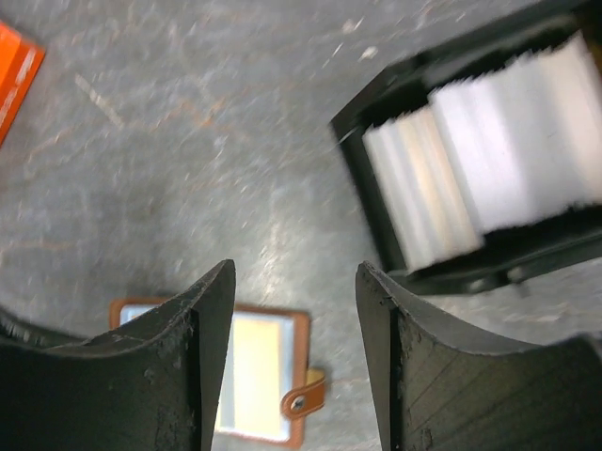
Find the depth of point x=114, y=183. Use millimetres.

314 mm

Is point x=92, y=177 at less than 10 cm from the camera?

no

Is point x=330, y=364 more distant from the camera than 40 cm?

no

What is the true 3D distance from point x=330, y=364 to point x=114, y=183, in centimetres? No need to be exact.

23 cm

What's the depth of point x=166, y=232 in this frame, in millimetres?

303 mm

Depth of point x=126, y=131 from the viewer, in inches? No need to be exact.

12 in

